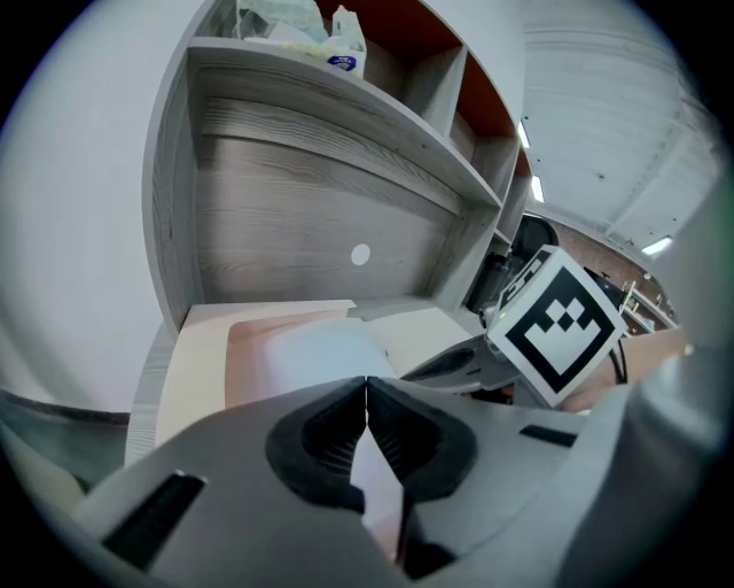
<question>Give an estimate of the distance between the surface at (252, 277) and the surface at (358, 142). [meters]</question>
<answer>That's roughly 0.294 meters.</answer>
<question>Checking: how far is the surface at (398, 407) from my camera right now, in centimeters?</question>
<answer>Estimated at 7.4 centimeters.</answer>
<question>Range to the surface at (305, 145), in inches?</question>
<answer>Somewhere near 8.1 inches.</answer>
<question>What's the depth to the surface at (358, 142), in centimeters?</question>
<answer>23.4 centimeters, roughly.</answer>
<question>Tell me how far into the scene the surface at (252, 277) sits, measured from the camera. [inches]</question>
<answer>Roughly 10.8 inches.</answer>
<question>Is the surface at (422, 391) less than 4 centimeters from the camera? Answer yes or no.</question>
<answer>No</answer>
